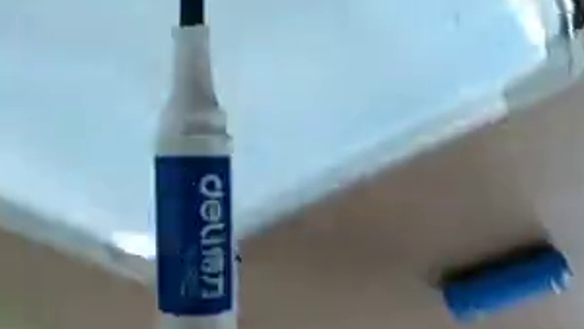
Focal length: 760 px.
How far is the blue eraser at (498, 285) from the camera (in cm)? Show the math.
True size: about 10.9 cm
Endpoints: (446, 301), (567, 264)
Size in pixels = sqrt((567 - 446)^2 + (301 - 264)^2) = 127 px
Depth = focal length * true size / size in pixels = 760 * 10.9 / 127 = 65.2 cm
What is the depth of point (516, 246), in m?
0.658
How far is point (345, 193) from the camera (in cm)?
49.3
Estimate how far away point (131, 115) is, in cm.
35.9
